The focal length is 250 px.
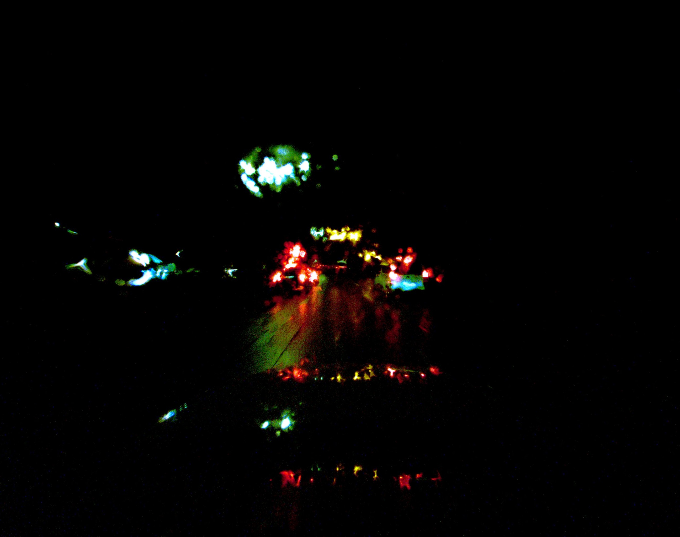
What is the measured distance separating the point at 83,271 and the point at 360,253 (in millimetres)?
60423

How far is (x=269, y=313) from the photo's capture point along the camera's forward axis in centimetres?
841

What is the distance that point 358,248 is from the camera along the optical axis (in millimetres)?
70266

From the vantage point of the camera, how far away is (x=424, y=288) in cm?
1103

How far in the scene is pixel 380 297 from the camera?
36.3 feet

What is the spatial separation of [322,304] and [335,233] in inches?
1166

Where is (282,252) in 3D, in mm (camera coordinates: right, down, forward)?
(-7201, -1645, 29540)

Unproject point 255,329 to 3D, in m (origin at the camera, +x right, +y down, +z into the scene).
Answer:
(-2.22, 1.55, 6.36)

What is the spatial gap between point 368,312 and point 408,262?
3.88 m

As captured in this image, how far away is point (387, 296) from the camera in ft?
36.3

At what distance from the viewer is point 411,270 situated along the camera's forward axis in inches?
436

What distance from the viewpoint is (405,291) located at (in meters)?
10.9

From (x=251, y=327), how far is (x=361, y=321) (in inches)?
116

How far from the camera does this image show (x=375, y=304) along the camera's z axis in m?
10.6

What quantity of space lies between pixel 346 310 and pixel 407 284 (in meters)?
3.50

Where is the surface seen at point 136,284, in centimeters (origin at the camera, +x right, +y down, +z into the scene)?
(-1637, 138, 1997)

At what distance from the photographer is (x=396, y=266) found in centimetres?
1108
